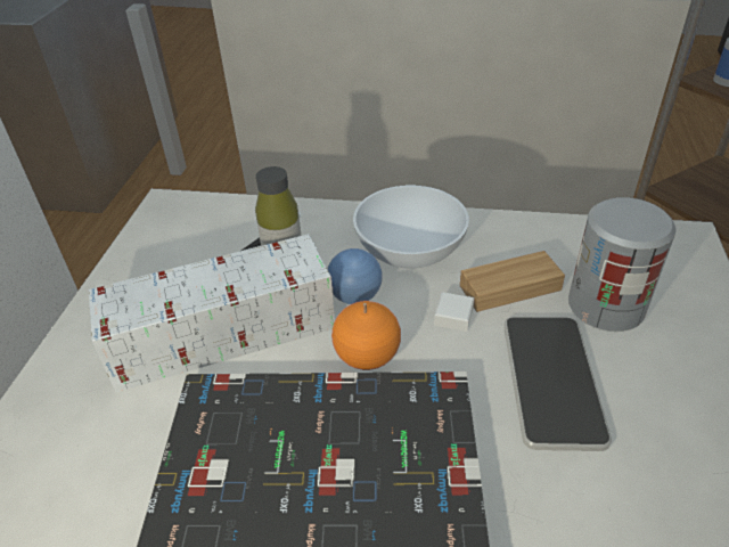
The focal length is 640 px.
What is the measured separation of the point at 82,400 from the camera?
1.873ft

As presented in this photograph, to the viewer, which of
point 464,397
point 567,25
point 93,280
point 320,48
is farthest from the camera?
point 320,48

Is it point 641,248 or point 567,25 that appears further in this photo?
point 567,25

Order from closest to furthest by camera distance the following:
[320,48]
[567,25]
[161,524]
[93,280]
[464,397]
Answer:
1. [161,524]
2. [464,397]
3. [93,280]
4. [567,25]
5. [320,48]

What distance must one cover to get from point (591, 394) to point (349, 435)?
0.697 feet

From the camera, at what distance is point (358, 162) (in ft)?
3.787

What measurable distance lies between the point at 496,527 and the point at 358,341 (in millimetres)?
183

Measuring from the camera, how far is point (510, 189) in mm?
1143

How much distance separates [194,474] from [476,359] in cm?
26.7

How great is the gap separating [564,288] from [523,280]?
0.179 feet

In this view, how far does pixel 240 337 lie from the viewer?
589 millimetres

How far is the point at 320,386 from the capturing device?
0.547 metres

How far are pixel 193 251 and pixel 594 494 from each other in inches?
19.01

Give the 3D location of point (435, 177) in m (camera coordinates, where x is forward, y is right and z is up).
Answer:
(1.150, 0.129, 0.174)

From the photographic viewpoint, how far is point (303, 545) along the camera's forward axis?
0.442m

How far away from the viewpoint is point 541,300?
25.50 inches

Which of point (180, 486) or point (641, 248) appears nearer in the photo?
point (180, 486)

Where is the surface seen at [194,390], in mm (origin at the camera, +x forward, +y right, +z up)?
(548, -147, -101)

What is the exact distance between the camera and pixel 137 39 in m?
1.993

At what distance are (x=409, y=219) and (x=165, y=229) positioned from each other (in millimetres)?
290

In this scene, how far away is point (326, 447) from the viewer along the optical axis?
0.501 m

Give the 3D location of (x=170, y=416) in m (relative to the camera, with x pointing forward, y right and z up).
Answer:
(0.555, -0.169, -0.125)

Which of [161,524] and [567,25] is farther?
[567,25]
